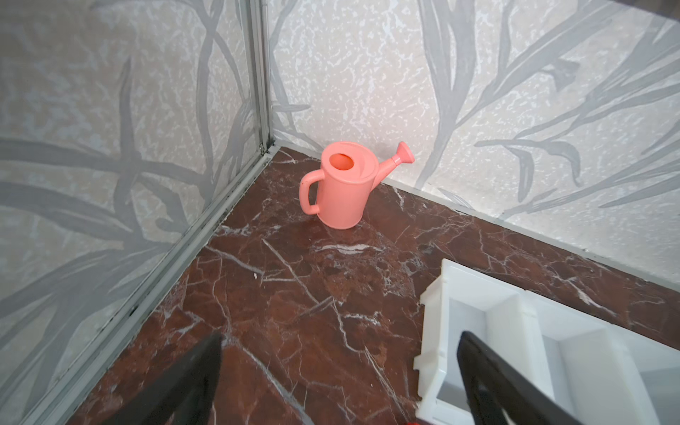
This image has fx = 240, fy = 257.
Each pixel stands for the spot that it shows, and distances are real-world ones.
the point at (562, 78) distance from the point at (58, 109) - 637 millimetres
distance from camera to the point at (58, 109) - 227 millimetres
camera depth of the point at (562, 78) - 367 millimetres
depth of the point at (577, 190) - 470 millimetres
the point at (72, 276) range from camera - 284 millimetres
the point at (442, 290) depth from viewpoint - 321 millimetres
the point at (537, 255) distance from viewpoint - 491 millimetres
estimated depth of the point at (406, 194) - 533 millimetres
